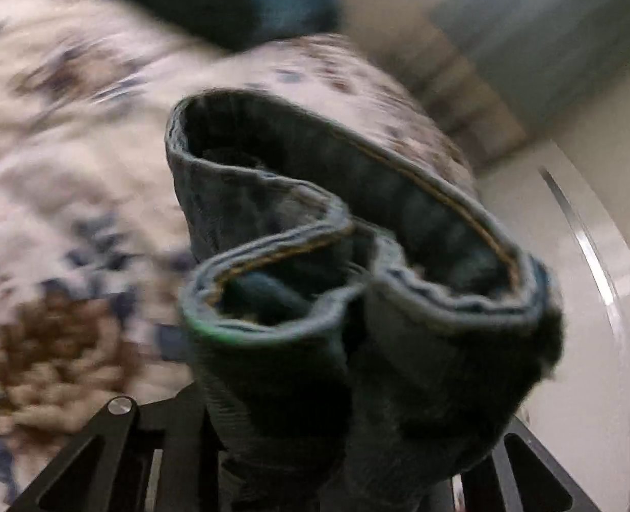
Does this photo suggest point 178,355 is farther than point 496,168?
No

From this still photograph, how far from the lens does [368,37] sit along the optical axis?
4.186 ft

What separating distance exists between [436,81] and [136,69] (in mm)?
1409

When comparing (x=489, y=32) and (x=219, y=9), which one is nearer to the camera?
(x=219, y=9)

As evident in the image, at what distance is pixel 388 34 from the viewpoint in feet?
4.081

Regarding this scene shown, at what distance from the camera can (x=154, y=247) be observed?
26.4 cm

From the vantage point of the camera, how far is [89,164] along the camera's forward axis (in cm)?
24.6

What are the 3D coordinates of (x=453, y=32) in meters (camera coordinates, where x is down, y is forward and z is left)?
(-1.028, 1.084, -0.658)

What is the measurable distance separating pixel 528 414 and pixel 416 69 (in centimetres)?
147.9

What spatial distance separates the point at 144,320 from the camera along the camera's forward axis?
0.223 metres

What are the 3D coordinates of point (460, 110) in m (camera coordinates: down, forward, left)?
(-0.736, 1.370, -0.753)

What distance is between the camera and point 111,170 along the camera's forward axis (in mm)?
263

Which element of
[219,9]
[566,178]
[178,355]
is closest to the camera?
[178,355]

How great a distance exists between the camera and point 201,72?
43.1cm

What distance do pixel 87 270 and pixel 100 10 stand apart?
1.723ft

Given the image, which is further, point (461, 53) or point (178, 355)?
point (461, 53)

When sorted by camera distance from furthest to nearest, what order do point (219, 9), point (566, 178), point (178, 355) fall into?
point (566, 178) → point (219, 9) → point (178, 355)

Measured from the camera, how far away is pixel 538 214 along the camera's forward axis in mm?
1043

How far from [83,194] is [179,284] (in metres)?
0.130

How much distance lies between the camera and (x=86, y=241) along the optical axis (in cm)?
21.6

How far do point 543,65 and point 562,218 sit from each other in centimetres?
81.6

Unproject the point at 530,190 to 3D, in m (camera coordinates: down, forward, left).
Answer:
(-0.279, 1.146, -0.971)

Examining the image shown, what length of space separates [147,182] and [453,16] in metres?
1.501
